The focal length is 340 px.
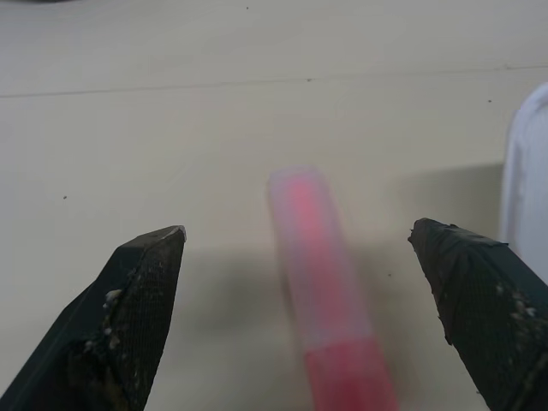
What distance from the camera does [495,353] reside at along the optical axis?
0.066 meters

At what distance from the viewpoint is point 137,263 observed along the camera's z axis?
0.070 metres

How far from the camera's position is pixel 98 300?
6.2cm

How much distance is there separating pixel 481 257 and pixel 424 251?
0.081ft

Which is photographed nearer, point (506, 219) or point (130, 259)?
point (130, 259)

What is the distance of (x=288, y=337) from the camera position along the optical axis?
12.8 cm

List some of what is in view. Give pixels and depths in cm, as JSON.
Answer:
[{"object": "highlighter", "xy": [329, 342], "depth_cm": 11.8}]

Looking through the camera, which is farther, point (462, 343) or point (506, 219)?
point (506, 219)

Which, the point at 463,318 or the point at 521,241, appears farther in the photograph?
the point at 521,241

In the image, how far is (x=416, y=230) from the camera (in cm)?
10.1

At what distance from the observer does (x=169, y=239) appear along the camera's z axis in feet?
0.291

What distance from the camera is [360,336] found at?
11.8 cm

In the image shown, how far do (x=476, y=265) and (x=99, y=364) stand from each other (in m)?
0.076

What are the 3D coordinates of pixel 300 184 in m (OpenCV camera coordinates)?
(0.012, -0.010, 0.152)

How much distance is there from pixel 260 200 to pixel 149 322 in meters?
0.097

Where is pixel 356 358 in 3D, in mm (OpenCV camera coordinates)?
(28, 51, 113)

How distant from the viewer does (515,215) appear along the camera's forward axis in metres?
0.095

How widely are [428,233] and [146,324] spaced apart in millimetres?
76
